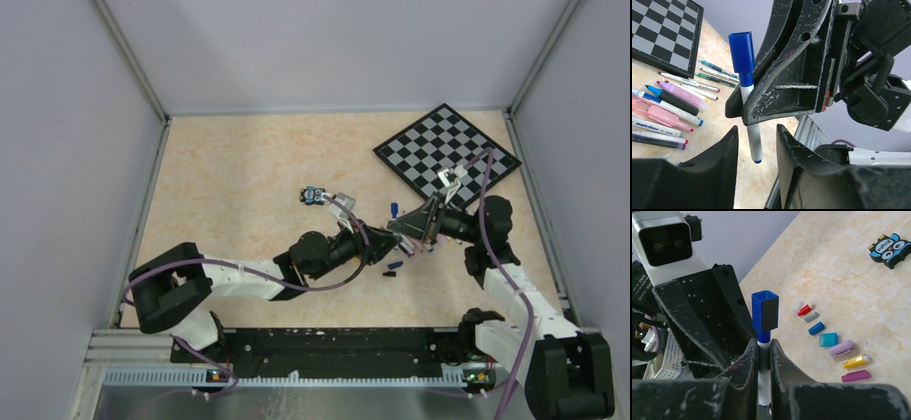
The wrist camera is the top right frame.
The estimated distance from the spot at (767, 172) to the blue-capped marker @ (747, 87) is 12.7 inches.
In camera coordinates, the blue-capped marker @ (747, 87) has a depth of 4.9 inches.
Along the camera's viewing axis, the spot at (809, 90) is 6.6 inches out.
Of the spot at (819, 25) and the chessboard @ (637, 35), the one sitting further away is the chessboard @ (637, 35).
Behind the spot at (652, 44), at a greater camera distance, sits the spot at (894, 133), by 10.3 inches.
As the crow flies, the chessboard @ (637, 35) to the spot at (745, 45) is 13.5 inches.
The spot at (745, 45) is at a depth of 4.4 inches.
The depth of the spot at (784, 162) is 3.1 inches.
